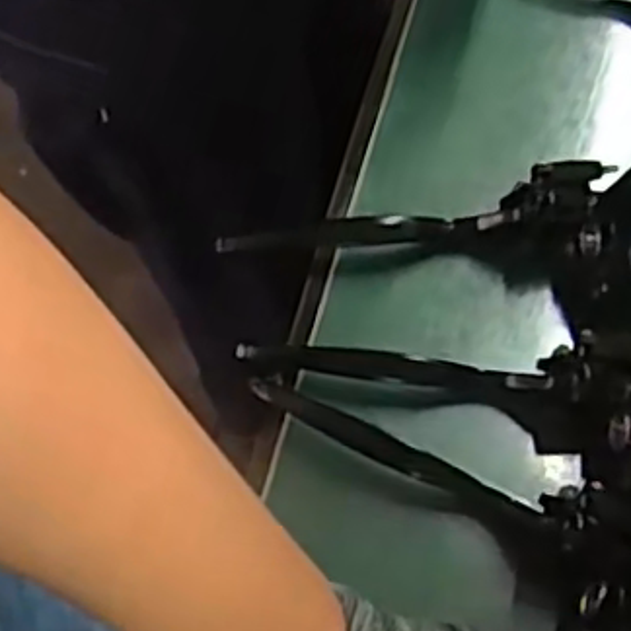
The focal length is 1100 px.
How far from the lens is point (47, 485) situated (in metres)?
0.312

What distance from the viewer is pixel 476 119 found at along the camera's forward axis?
2.029 feet

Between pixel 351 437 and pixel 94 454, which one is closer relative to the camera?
pixel 94 454

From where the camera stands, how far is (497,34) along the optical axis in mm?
654

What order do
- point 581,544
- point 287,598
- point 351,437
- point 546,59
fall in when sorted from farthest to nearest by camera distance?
point 546,59
point 351,437
point 581,544
point 287,598

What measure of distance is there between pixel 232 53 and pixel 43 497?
0.543 m

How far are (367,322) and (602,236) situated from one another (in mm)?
125

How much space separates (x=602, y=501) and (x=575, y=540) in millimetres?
20

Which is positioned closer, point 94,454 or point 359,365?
point 94,454

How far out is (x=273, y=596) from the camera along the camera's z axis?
35.4 cm

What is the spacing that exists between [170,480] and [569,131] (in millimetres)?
342

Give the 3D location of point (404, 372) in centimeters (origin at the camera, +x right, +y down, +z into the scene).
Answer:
(4.2, 2.7, 51.7)

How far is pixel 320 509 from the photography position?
51.9 cm

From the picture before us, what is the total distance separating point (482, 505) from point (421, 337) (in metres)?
0.096

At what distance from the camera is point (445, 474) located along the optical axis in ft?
1.619

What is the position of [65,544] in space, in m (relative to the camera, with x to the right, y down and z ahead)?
(-0.072, 0.066, 0.326)

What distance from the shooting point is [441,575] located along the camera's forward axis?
1.626 feet

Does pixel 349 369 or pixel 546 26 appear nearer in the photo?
pixel 349 369

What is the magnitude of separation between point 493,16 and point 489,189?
153 millimetres

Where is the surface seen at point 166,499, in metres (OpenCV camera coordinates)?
(-0.044, 0.055, 0.333)

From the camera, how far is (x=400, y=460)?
501mm

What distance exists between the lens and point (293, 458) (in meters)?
0.524

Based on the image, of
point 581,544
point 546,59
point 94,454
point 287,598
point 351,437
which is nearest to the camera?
point 94,454
